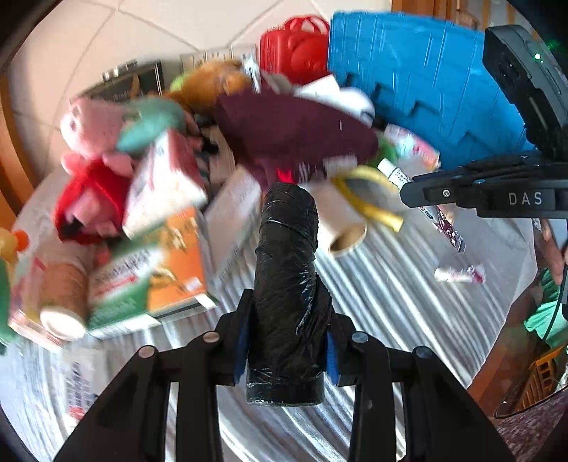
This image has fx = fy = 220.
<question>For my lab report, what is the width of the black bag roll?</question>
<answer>About 1.6 inches</answer>
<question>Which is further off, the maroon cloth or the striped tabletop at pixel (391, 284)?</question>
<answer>The maroon cloth</answer>
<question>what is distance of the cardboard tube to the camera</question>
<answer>About 7.6 inches</answer>
